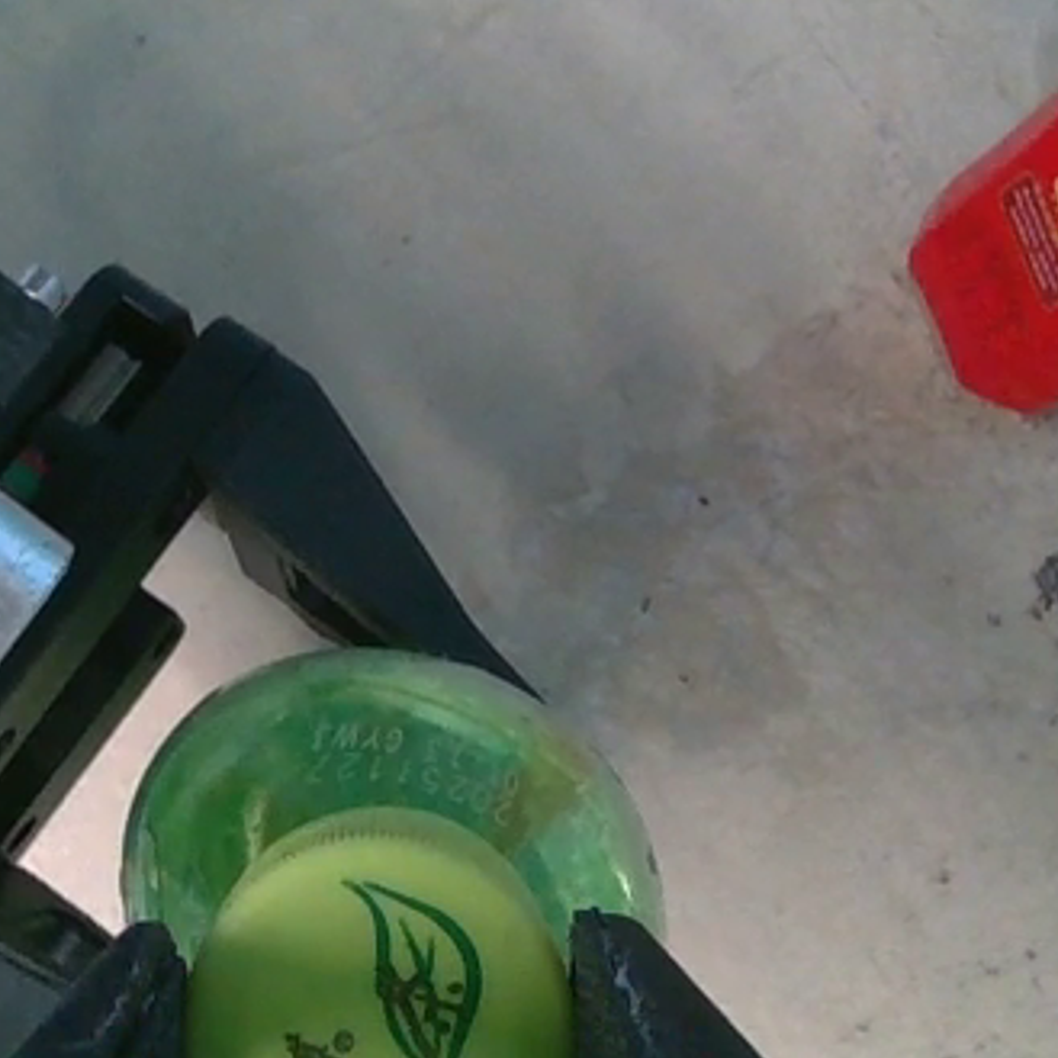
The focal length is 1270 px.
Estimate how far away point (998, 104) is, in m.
0.34
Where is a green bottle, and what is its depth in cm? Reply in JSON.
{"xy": [371, 837], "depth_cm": 9.4}
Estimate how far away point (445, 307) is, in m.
0.33
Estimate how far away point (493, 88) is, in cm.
34.5
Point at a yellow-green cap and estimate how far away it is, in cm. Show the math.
Pixel: (377, 982)
Endpoints: (188, 1030), (570, 1030)
Size in the image = 570 - 188 = 382 px
Physical size ~ 2.8 cm
Depth = focal length * physical size / size in the image = 1270 * 2.8 / 382 = 9.3 cm
